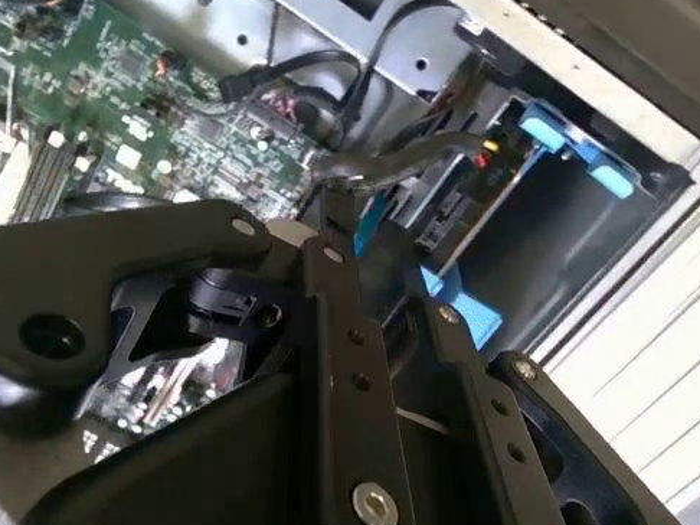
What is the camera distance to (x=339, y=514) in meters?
0.061

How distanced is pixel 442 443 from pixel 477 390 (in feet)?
0.035

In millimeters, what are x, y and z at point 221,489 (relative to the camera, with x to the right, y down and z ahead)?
(-15, 26, 66)

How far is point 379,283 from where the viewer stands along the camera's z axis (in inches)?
5.35

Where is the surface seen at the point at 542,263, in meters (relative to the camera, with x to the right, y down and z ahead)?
(0.090, 0.000, 0.268)

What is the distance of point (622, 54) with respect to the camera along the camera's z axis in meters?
0.178

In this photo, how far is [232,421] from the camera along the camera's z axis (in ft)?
0.246

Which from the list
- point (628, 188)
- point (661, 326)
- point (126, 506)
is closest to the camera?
point (126, 506)

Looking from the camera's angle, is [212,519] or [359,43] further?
[359,43]

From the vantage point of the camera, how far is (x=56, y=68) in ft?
1.109

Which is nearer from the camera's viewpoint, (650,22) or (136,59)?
(650,22)

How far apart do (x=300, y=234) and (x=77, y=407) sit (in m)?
0.065

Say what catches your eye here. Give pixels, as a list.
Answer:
- dark cable (389, 159)

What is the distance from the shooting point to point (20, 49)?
334 millimetres

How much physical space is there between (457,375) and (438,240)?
136 millimetres

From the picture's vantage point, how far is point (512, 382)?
0.364 ft

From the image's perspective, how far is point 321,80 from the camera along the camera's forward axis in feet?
1.099

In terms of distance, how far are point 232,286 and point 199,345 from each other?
1.3 cm
